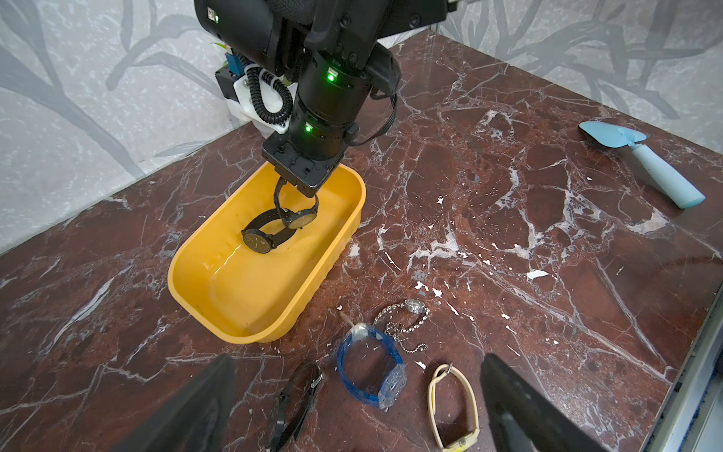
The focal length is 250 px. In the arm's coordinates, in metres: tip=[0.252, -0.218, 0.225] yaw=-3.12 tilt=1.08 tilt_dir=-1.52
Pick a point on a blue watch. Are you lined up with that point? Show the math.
Blue watch: at (370, 368)
Spot straight below the gripper: (370, 396)
Error right in the picture ≈ 0.001 m
Error up in the picture ≈ 0.027 m
Picture right, in the arm's axes = (cos(yaw), sin(yaw)) = (cos(-3.12), sin(-3.12)) = (-1.000, -0.022)
Picture up, in the arm's axes = (-sin(yaw), cos(yaw)) = (0.022, -1.000)
Move = error right × picture right + error up × picture up = 0.001 × (-1.000, -0.022) + 0.027 × (0.022, -1.000) = (0.000, -0.027) m
Target = tip + move = (0.252, -0.218) + (0.000, -0.027) = (0.252, -0.245) m
Distance to move = √(0.000² + (-0.027)²) = 0.027 m
Lined up (within 0.02 m)? 0.027 ≥ 0.02, so no
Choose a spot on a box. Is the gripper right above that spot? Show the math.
Box: at (259, 297)
Spot straight below the gripper: (370, 396)
Error right in the picture ≈ -0.144 m
Error up in the picture ≈ 0.105 m
Picture right, in the arm's axes = (cos(yaw), sin(yaw)) = (cos(-3.12), sin(-3.12)) = (-1.000, -0.022)
Picture up, in the arm's axes = (-sin(yaw), cos(yaw)) = (0.022, -1.000)
Move = error right × picture right + error up × picture up = -0.144 × (-1.000, -0.022) + 0.105 × (0.022, -1.000) = (0.146, -0.102) m
Target = tip + move = (0.252, -0.218) + (0.146, -0.102) = (0.398, -0.320) m
Distance to move = √(0.146² + (-0.102)²) = 0.178 m
Lined up (within 0.02 m)? 0.178 ≥ 0.02, so no
